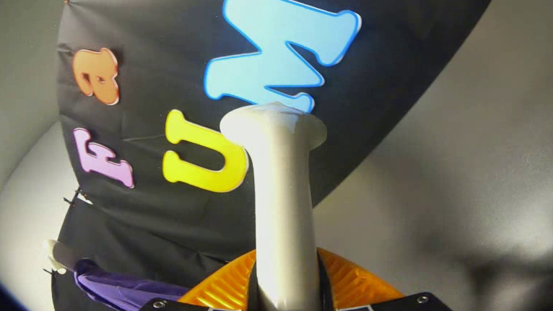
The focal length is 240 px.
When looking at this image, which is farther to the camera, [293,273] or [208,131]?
[208,131]

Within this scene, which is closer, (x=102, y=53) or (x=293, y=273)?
(x=293, y=273)

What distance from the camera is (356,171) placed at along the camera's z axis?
322 mm

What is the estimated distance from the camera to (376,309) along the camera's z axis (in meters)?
0.063

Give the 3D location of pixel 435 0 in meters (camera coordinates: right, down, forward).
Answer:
(0.354, -0.402, 0.325)

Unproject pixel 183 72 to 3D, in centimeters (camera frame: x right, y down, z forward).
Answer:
(-25.0, -25.0, 56.0)

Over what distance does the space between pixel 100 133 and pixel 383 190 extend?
37.63 inches

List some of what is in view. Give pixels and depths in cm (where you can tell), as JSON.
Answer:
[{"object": "black cloth wall", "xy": [223, 218], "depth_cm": 90.5}, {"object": "white garment steamer", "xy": [281, 204], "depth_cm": 12.7}, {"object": "plain grey wall", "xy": [504, 168]}, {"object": "purple garment", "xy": [122, 291]}]

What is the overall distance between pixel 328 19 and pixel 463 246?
20.29 inches

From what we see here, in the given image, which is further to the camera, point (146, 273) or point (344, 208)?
point (146, 273)

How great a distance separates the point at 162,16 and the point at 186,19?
7.6cm

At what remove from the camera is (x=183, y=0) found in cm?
41.1

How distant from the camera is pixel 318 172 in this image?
2.347ft

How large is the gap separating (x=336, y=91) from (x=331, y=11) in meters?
0.225

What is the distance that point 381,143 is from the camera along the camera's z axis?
28.5cm

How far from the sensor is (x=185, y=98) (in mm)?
613

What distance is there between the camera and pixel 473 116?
153 mm

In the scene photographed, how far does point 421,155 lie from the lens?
21.2 centimetres
